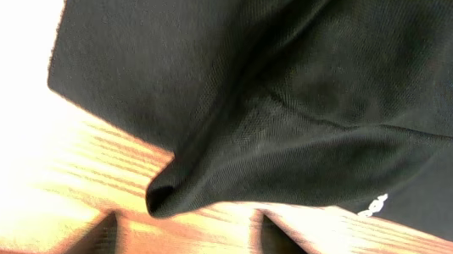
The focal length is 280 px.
1. How far to the left or right of where the gripper is pointing is the shirt seen at [258, 73]?
a: 30 millimetres left
b: 30 millimetres right
b
2. Is the shirt seen at [258, 73] still farther away than 90 millimetres along the line the tool tip is pointing?
a: No
b: Yes
a
3. Seen from my wrist camera, is the shirt seen at [258, 73] above or below my line, and how far?
a: 40 millimetres up
b: 40 millimetres down
a
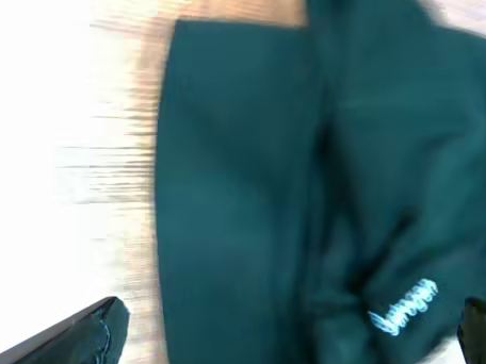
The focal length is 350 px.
4. How far to the left or right of where the gripper is pointing is the dark fabric seen at [381, 192]?
a: 44 millimetres right
b: 44 millimetres left
a
5. Is the dark fabric seen at [381, 192] still farther away than 160 millimetres along the line the tool tip is pointing?
a: No
b: Yes
a
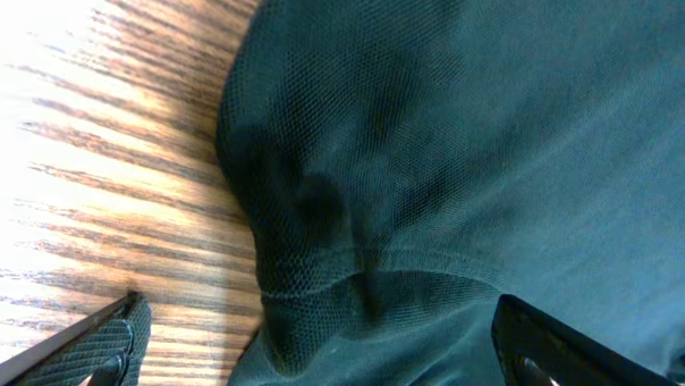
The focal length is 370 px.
6. How far to the left or right of where the gripper is pointing is the dark fabric seen at [436, 148]?
a: 32 millimetres right
b: 32 millimetres left
a
7. Is the dark fabric seen at [436, 148] still farther away than 60 millimetres along the line the tool tip is pointing?
a: Yes
b: No
b
